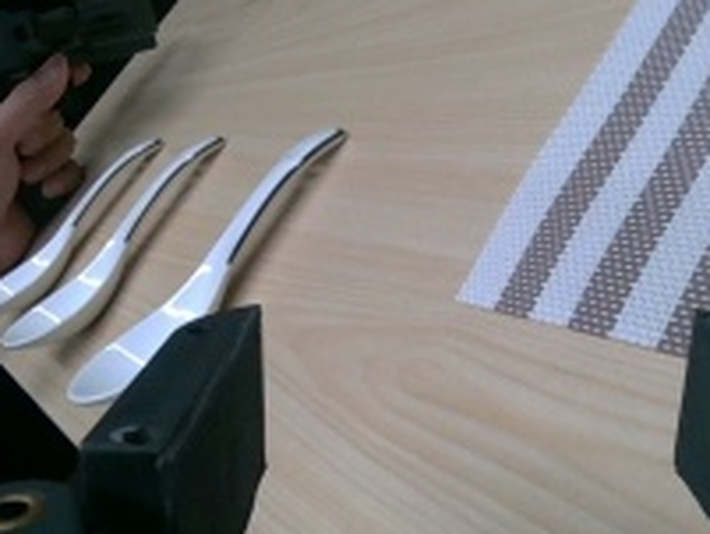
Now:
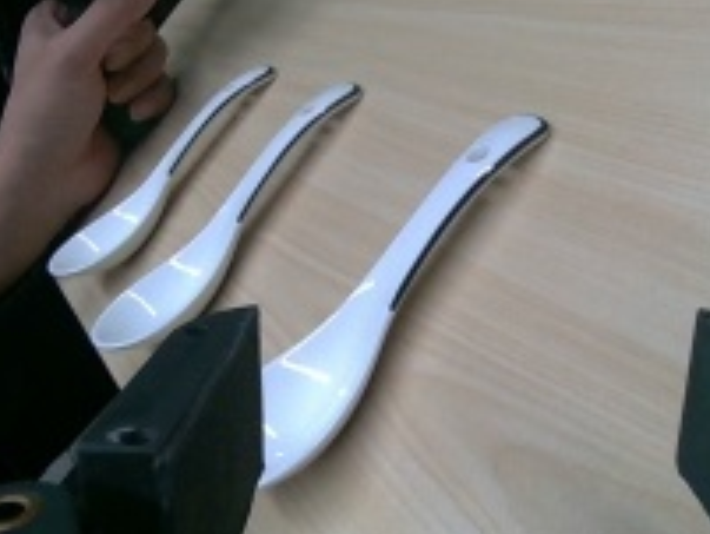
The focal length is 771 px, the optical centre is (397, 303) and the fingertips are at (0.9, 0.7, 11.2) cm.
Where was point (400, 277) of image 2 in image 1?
[232, 247]
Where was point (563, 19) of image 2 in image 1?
[361, 66]
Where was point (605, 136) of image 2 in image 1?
[380, 130]
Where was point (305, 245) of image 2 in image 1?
[177, 252]
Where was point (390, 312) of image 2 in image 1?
[226, 272]
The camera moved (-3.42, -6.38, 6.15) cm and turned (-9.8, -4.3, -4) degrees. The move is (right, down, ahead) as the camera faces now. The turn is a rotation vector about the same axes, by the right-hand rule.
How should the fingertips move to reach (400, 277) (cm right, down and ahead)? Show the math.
In image 1: (232, 247)
Lens distortion: small
With the camera's turn undone = (232, 247) rotated by (9.8, 4.3, 4) degrees = (297, 103)
Parallax in y = 103 − 277 = -174 px
Pixels from centre = 103 − 303 = -200 px
Depth = (focal length × move down − pixels from centre × move ahead) / parallax = (771 × (-6.38) − (-200) × 6.15) / (-174) = (-4918.98 − (-1230)) / (-174) = -3688.98 / (-174) = 21.2 cm
Right of the camera = (x − centre x) × depth / focal length = (400 − 397) × 21.2 / 771 = 0.1 cm
Down from the camera = (y − centre y) × depth / focal length = (277 − 303) × 21.2 / 771 = -0.7 cm
From the fingertips = (right, down, depth) − fingertips = (0.1, -0.7, 21.2) − (0.9, 0.7, 11.2) = (-0.8, -1.4, 10.0) cm
Would the fingertips close on that exact spot? no
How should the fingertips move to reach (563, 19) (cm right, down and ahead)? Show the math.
In image 1: (361, 66)
Lens distortion: small
With the camera's turn undone = (361, 66) rotated by (9.8, 4.3, 4) degrees = (441, -88)
Parallax in x = 441 − 563 = -122 px
Pixels from centre = 441 − 397 = 44 px
Depth = (focal length × move right − pixels from centre × move ahead) / parallax = (771 × (-3.42) − 44 × 6.15) / (-122) = (-2636.82 − 270.6) / (-122) = -2907.42 / (-122) = 23.8 cm
Right of the camera = (x − centre x) × depth / focal length = (563 − 397) × 23.8 / 771 = 5.1 cm
Down from the camera = (y − centre y) × depth / focal length = (19 − 303) × 23.8 / 771 = -8.8 cm
From the fingertips = (right, down, depth) − fingertips = (5.1, -8.8, 23.8) − (0.9, 0.7, 11.2) = (4.2, -9.5, 12.6) cm
Would the fingertips close on that exact spot? no
